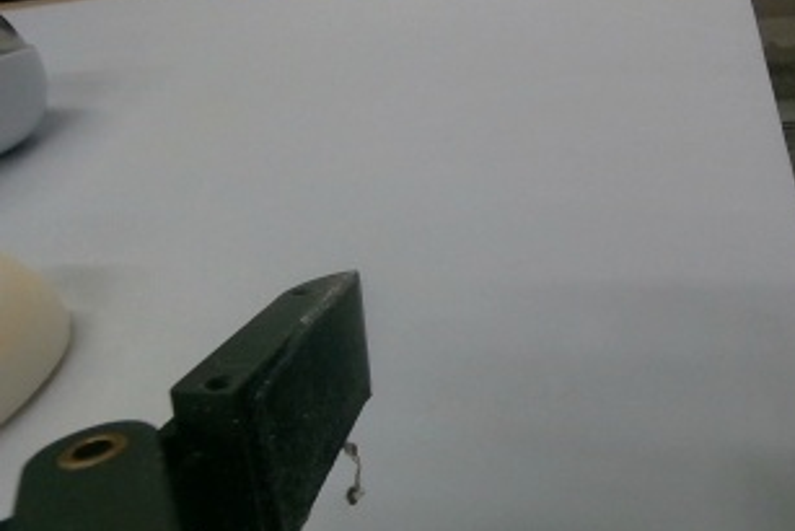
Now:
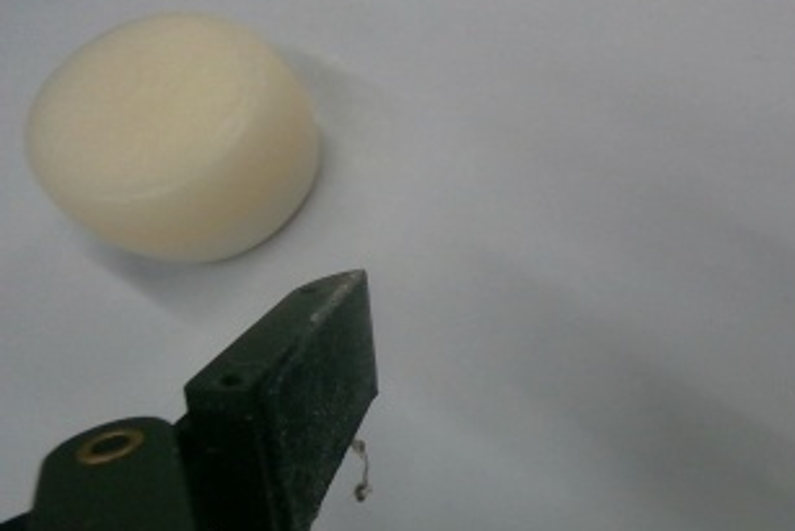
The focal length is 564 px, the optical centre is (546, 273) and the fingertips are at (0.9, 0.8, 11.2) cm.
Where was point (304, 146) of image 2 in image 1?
[57, 330]
